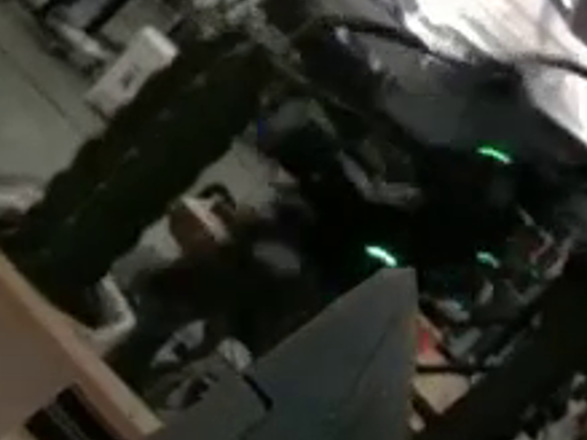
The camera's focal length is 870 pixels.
Please tell me the depth of the point at (79, 183) as seen from the camera. I need it in mm. No need to be exact. Digits only.
Answer:
610
Tell me the distance from the viewpoint to the point at (213, 368). I need it in mm. No need to be exact. Digits only.
Answer:
3005
Depth to the point at (49, 347), please. I need it in mm. No need to be exact. Digits only.
Answer:
480
